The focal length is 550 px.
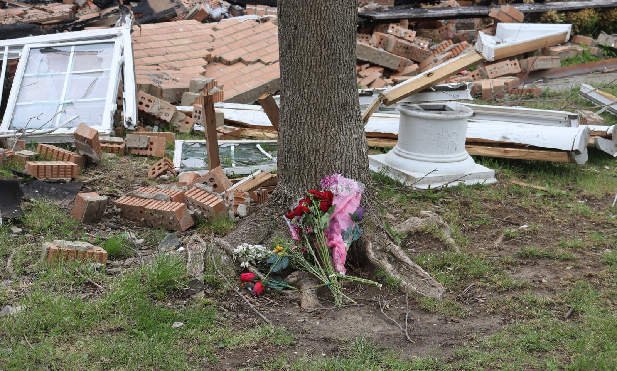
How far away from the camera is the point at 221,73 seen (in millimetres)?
8922

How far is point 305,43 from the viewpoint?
3.67 metres

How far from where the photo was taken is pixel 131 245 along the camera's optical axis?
13.3ft

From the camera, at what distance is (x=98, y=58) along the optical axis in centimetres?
692

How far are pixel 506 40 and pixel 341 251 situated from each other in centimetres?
900

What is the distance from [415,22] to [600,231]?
850cm

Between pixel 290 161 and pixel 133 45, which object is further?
pixel 133 45

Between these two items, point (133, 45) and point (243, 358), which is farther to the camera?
point (133, 45)

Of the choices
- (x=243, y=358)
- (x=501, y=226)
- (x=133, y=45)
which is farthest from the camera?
(x=133, y=45)

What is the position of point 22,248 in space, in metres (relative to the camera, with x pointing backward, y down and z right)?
(-3.78, 0.43, -1.97)

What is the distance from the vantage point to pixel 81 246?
3600mm

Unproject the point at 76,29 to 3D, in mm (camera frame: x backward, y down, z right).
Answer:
(-8758, -2483, -3695)

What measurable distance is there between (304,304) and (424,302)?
773mm

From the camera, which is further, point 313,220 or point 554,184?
point 554,184

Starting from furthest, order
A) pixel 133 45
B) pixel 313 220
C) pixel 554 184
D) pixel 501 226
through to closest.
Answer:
pixel 133 45, pixel 554 184, pixel 501 226, pixel 313 220

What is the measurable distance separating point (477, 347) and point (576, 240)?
2.06 m

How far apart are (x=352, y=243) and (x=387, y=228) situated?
55 cm

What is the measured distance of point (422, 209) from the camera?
5.22 meters

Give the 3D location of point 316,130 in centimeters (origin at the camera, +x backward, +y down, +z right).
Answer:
(-382, -38, 5)

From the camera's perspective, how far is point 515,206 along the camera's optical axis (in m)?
5.43

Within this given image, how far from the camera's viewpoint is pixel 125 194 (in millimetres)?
5027

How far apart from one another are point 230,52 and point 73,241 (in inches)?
248

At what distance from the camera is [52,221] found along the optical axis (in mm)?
4246
